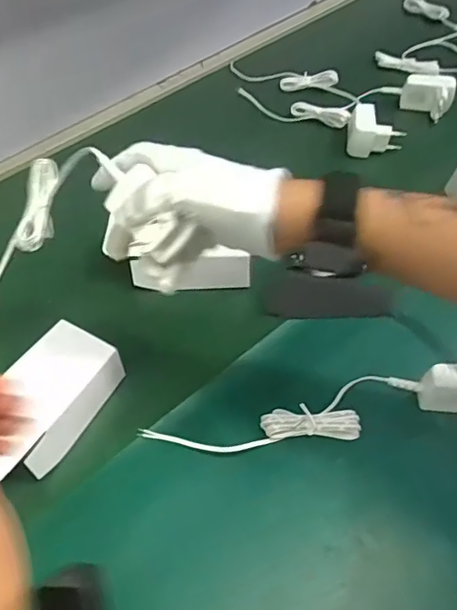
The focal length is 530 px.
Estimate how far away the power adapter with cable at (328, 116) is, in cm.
67.9
